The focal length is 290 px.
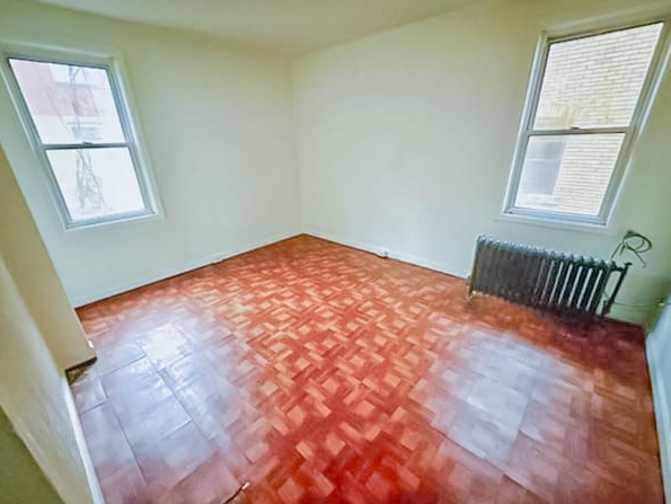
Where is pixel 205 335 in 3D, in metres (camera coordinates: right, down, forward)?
(-1.01, 0.65, 2.25)

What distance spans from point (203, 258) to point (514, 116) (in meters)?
3.46

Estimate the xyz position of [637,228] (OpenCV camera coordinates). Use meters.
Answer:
(2.21, -0.17, 2.12)

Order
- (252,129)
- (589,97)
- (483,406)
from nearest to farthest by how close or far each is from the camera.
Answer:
1. (483,406)
2. (589,97)
3. (252,129)

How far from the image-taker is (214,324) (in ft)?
7.81

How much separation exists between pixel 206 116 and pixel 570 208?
11.7 feet

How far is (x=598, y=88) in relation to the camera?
212 cm

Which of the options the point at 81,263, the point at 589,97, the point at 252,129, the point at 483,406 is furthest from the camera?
the point at 252,129

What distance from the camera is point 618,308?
2314mm

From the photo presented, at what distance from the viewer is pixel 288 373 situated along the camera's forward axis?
6.07 feet

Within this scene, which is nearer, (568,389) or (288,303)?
(568,389)

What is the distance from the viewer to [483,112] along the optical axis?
2.56 meters

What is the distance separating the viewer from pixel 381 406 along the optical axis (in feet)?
5.29

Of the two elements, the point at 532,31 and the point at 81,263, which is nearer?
the point at 532,31

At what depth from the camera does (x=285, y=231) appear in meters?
4.35

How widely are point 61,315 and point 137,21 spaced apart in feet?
8.04

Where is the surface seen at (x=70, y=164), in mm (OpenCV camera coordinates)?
(-2257, -744, 2512)

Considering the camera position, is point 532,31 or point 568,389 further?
point 532,31

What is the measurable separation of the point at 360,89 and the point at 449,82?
1.00m

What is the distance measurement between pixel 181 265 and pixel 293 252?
133cm

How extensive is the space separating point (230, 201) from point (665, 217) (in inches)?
155

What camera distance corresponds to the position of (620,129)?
6.80ft

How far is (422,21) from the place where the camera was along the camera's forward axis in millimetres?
2640
